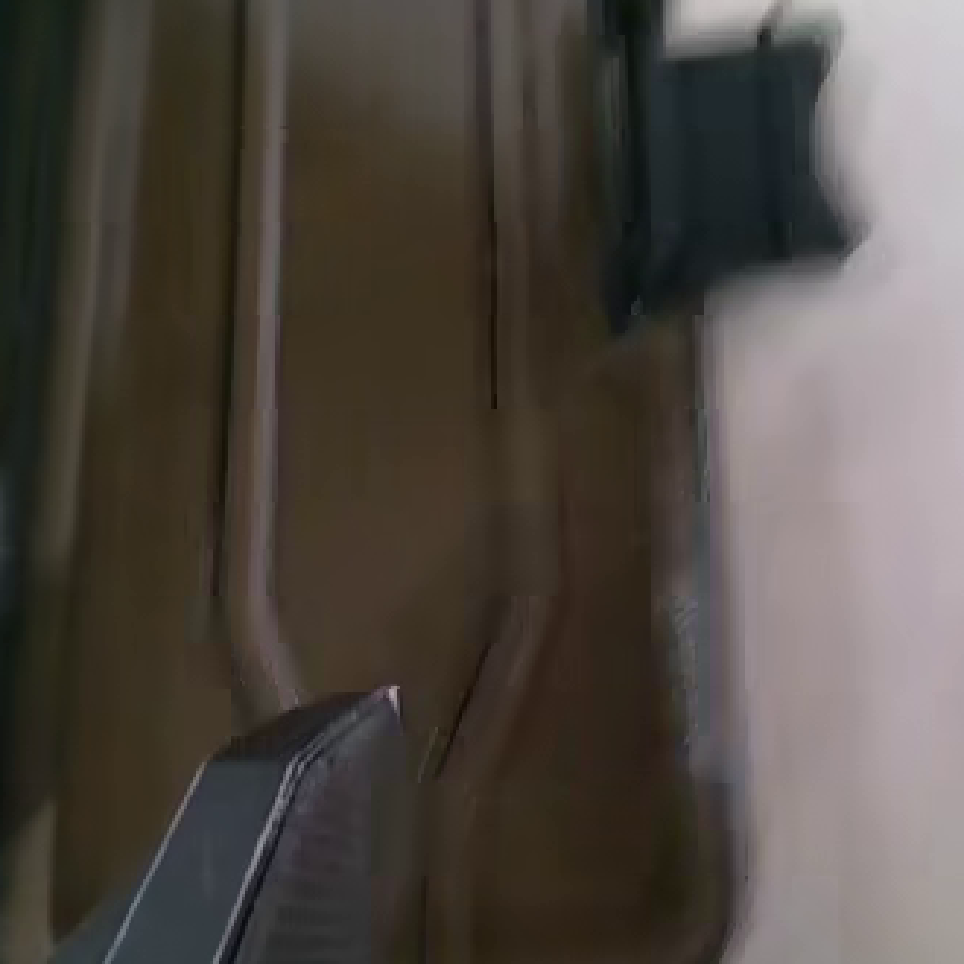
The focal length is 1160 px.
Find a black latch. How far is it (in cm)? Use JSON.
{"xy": [717, 197], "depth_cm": 13.6}
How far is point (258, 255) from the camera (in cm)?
15.1
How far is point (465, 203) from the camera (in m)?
0.149
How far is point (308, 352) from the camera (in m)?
0.147
